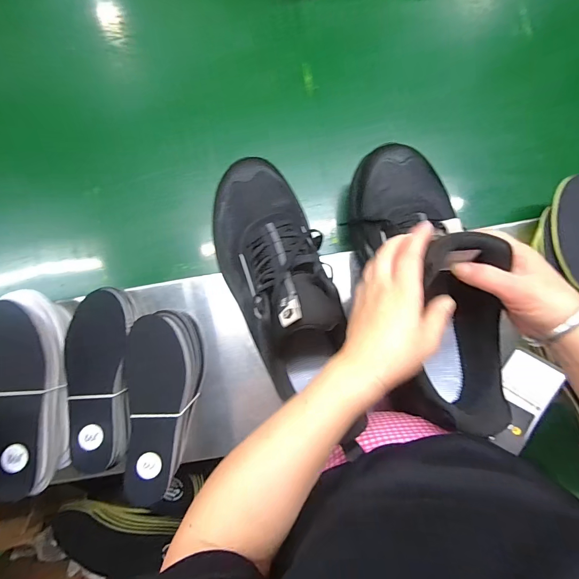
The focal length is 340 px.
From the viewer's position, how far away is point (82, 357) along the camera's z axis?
40.1 cm

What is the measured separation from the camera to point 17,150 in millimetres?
713

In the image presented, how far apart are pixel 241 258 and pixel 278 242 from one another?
50mm

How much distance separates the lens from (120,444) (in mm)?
397

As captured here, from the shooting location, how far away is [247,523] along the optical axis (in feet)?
0.792

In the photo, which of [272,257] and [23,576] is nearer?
[272,257]

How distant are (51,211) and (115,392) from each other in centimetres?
64.3

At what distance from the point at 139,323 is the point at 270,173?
23.7 cm

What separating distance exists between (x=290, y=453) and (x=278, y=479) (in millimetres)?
21

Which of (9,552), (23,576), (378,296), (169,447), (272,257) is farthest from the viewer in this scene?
(9,552)

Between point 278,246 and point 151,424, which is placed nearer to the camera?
point 278,246

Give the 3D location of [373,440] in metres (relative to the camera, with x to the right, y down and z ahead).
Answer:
(0.085, 0.155, 0.357)

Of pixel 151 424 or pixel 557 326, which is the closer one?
pixel 557 326

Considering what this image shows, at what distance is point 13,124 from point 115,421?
0.769 m

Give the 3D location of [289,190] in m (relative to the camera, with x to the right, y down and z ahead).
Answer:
(-0.001, -0.118, 0.402)

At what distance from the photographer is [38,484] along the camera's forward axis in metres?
0.356

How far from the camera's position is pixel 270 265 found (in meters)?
0.341

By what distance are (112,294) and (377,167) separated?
346 mm

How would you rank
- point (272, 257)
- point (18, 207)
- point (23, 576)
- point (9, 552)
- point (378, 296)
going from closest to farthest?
point (378, 296)
point (272, 257)
point (18, 207)
point (23, 576)
point (9, 552)

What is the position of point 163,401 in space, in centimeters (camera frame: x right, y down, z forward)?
(-14.8, 13.1, 38.9)

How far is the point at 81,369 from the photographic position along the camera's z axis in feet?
1.318

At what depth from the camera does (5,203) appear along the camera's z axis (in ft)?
2.305

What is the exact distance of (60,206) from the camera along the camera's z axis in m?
0.819
